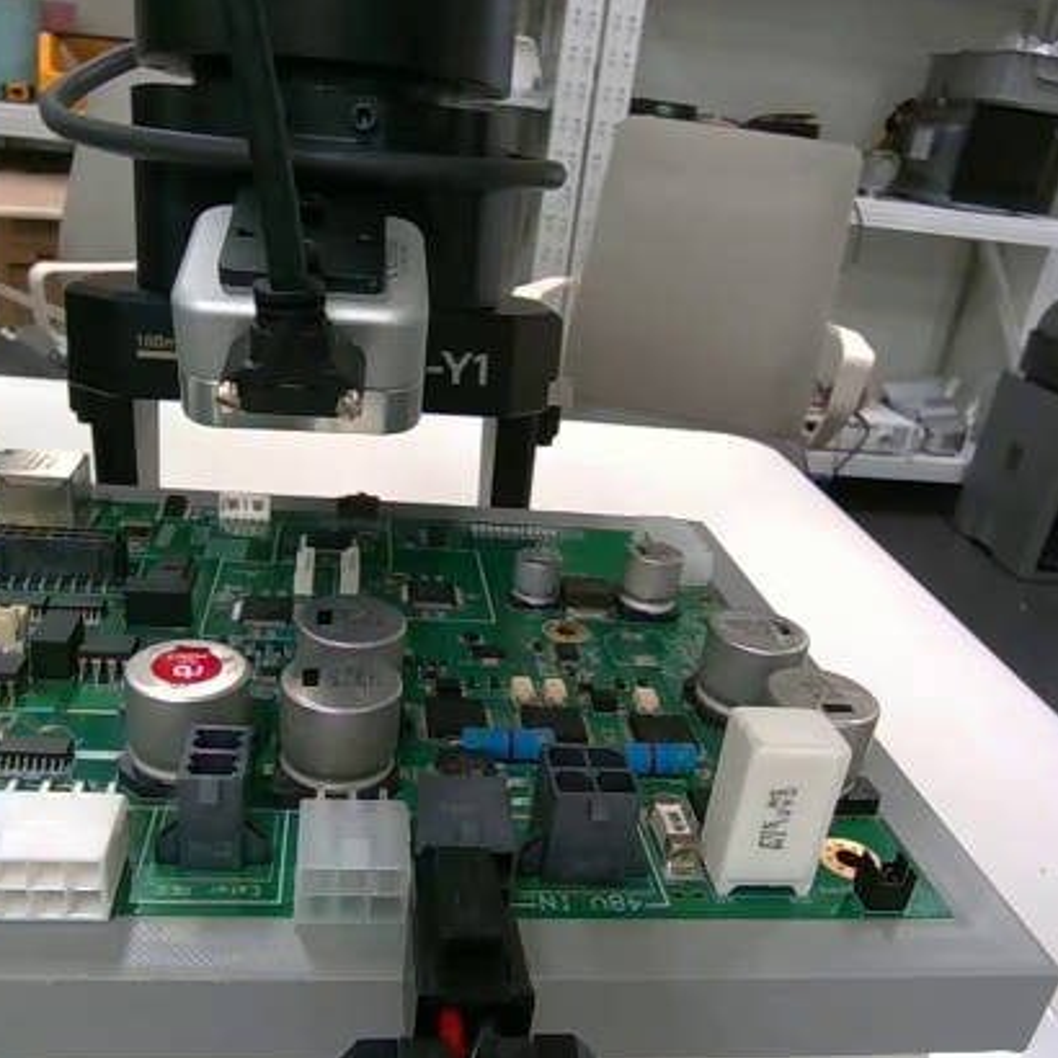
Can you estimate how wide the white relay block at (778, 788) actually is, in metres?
around 0.016 metres
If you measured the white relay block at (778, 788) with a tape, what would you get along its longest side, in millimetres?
around 24 millimetres
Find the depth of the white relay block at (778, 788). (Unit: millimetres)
around 129 millimetres
